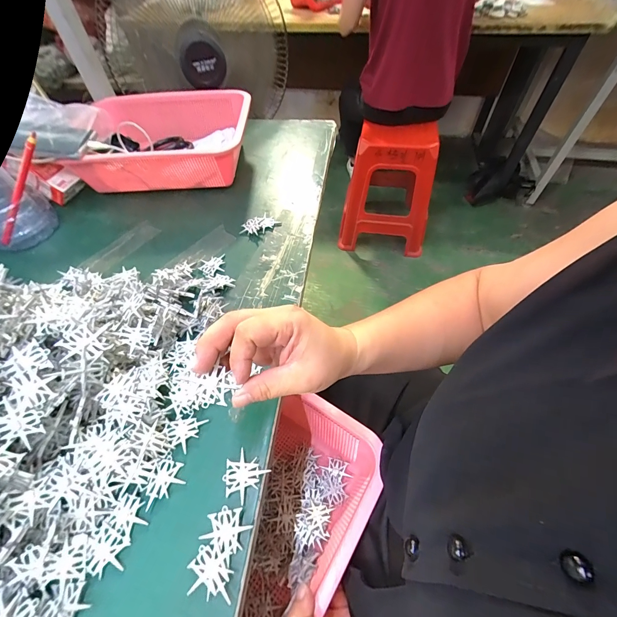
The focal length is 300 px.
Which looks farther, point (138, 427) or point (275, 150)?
point (275, 150)

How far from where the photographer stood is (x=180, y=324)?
0.350 metres

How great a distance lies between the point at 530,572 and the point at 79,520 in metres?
0.305

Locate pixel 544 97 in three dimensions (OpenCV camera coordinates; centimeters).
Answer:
(118.6, -106.1, 152.8)

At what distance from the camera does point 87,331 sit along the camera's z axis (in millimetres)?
266

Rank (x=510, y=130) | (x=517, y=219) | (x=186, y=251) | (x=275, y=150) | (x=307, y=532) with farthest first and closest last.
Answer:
(x=510, y=130) > (x=517, y=219) > (x=275, y=150) > (x=186, y=251) > (x=307, y=532)

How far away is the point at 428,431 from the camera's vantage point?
0.717ft

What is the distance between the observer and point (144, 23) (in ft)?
3.896

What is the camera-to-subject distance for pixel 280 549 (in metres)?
0.344

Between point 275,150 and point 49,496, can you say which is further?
point 275,150

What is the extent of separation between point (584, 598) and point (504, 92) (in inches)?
91.29

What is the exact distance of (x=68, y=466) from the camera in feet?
0.800

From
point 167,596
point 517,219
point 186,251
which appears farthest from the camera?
point 517,219

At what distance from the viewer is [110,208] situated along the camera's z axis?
1.647 ft

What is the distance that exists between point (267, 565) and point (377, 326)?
0.975 feet

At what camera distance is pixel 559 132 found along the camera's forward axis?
1.730 metres

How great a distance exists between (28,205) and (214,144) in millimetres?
310

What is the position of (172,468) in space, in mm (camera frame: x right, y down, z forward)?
(-122, 144, 273)

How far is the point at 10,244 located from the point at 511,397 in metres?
0.646

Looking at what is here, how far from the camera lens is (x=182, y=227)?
47.4cm

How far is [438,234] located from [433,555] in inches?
60.41

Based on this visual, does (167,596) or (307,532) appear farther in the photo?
(307,532)

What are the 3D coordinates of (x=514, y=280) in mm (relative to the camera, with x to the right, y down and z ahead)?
(178, -24, 262)
